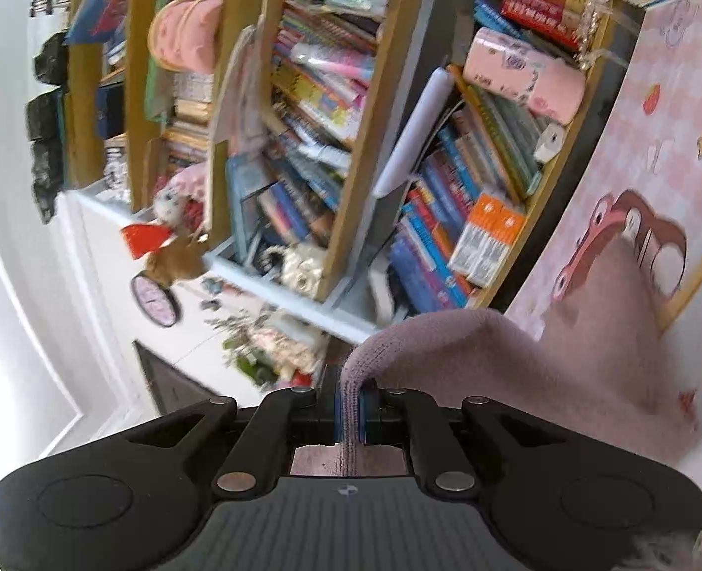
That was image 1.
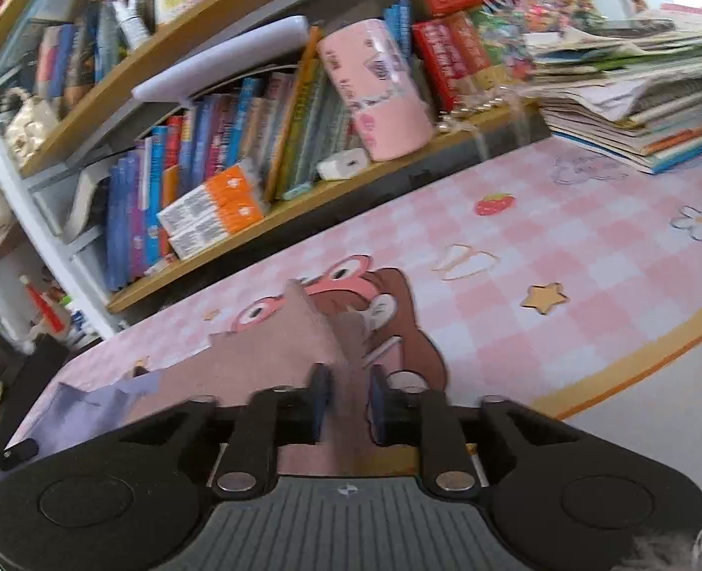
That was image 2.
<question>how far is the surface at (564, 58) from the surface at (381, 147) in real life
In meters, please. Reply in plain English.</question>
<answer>Approximately 0.23 m.</answer>
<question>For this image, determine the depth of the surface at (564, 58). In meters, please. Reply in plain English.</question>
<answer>Its depth is about 0.24 m.</answer>
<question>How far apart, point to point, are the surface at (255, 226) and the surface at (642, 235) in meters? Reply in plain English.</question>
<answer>About 0.42 m, straight-line.</answer>
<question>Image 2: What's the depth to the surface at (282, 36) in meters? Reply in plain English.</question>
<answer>Estimated at 0.33 m.</answer>
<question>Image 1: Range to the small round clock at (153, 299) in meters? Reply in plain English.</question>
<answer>Maybe 1.56 m.</answer>
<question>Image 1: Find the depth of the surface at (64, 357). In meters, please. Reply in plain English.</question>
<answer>The depth is 1.89 m.</answer>
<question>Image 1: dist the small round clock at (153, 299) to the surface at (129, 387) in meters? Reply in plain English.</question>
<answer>Looks like 1.39 m.</answer>
